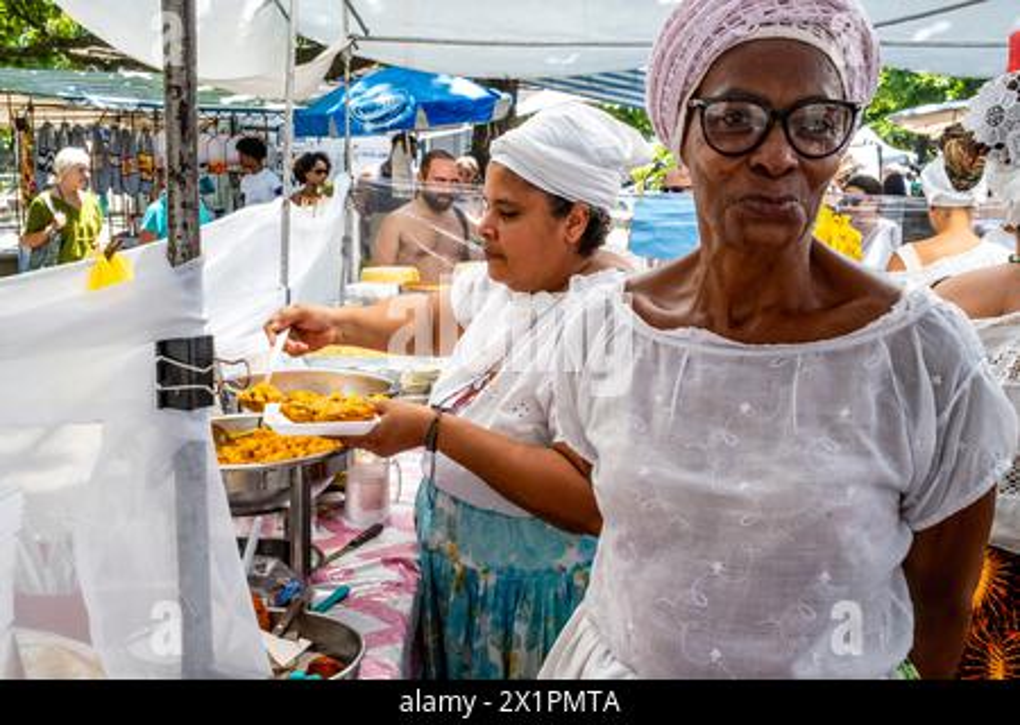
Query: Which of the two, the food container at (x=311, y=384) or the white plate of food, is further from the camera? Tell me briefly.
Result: That's the food container.
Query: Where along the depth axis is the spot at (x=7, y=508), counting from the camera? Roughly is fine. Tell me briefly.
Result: Its depth is about 4 feet.
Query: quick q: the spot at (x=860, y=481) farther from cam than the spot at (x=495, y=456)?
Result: No
